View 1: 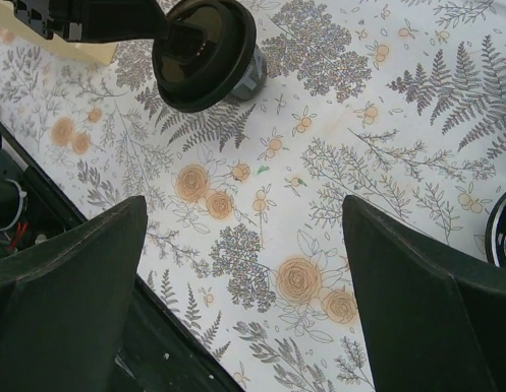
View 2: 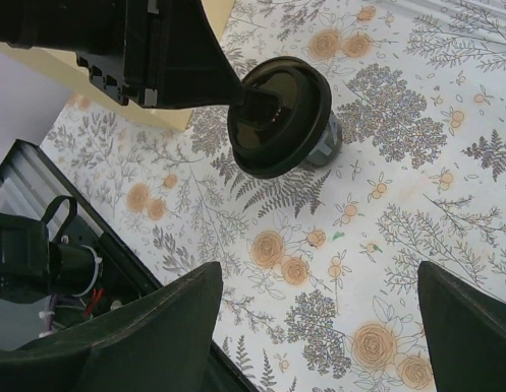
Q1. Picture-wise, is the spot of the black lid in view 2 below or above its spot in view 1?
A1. below

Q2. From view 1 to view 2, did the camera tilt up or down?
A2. up

